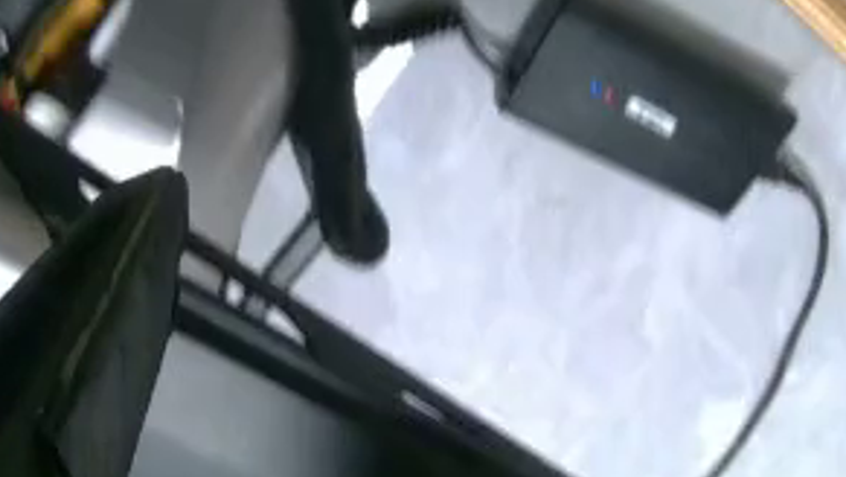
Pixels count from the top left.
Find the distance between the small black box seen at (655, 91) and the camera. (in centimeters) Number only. 67.7
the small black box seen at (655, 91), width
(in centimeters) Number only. 11.6
